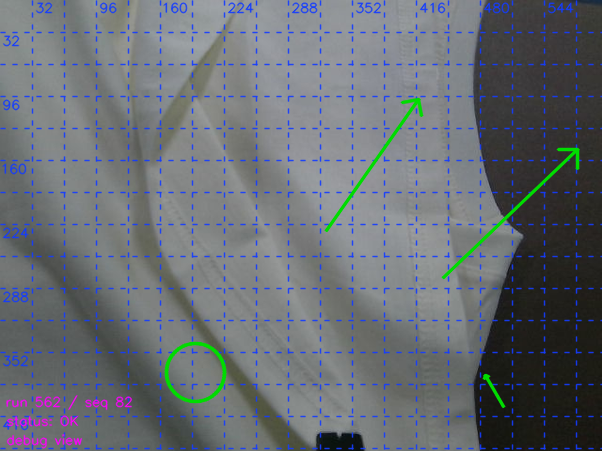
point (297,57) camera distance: 246 millimetres.
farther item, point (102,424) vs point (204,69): Point (204,69).
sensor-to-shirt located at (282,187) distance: 232 millimetres.
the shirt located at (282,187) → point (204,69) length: 85 millimetres.
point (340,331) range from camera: 219 millimetres.
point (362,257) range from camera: 222 millimetres.
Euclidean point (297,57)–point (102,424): 214 millimetres.
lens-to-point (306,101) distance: 243 millimetres.
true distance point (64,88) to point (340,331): 201 millimetres.
